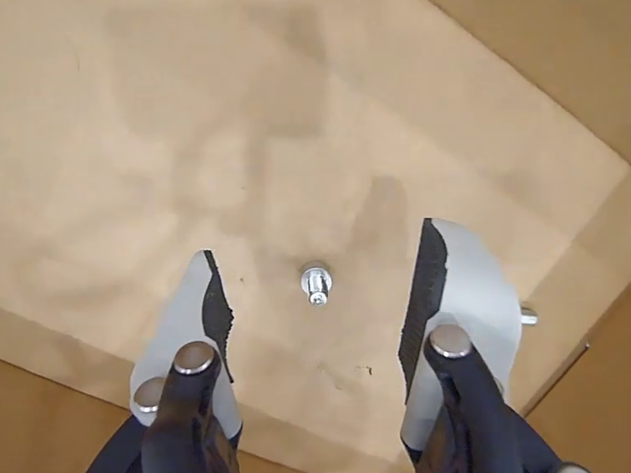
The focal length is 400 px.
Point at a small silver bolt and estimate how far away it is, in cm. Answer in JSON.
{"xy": [317, 286], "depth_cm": 15.7}
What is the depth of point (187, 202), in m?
0.15
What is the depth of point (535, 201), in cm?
15.8
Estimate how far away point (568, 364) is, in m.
0.19
